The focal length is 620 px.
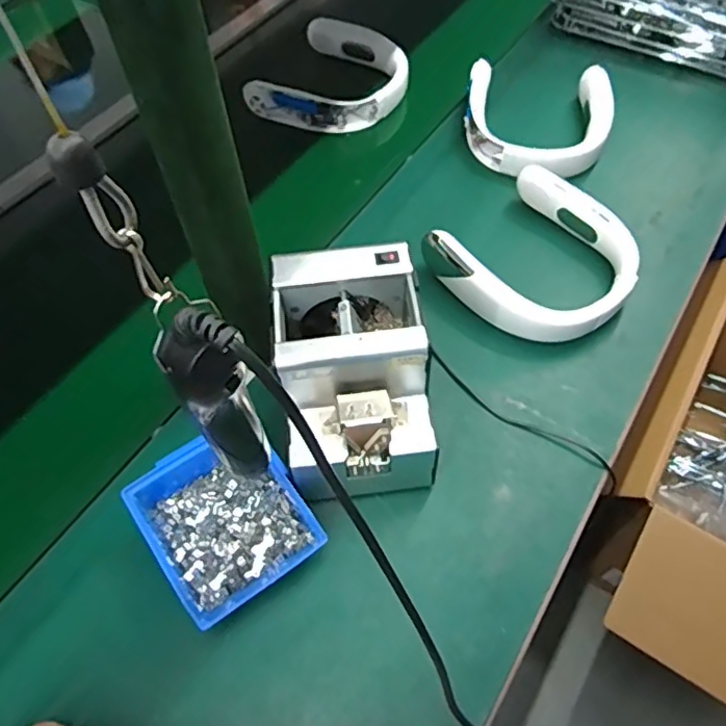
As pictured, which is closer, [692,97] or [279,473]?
[279,473]

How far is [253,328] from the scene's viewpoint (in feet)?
1.70

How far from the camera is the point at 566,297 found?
72.0 cm

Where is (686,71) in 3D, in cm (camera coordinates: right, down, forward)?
(50.7, -45.6, 96.6)

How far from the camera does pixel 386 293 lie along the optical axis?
1.801 ft

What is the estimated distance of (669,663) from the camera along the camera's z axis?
35.97 inches

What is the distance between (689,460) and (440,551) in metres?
1.09

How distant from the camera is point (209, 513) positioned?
552mm

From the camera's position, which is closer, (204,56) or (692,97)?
(204,56)

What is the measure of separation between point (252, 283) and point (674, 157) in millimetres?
649

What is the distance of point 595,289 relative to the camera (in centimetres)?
71.8

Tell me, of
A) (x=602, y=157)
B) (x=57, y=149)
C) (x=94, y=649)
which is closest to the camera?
(x=57, y=149)

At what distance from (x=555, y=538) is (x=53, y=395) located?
52.6 cm

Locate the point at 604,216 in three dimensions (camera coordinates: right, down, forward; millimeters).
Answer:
(280, -169, 714)

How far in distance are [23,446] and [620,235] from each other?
68.2cm

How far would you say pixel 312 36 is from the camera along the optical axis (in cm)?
97.8

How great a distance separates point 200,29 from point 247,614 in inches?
17.24

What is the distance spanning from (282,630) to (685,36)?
1014 mm

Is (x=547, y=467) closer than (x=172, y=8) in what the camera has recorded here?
No

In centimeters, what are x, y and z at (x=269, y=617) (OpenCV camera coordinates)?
(-7.8, 21.4, 52.0)

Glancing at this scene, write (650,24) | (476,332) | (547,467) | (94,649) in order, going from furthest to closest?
(650,24) > (476,332) > (547,467) > (94,649)

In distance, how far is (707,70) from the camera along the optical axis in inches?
37.37

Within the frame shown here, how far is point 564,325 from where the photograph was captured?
0.65m
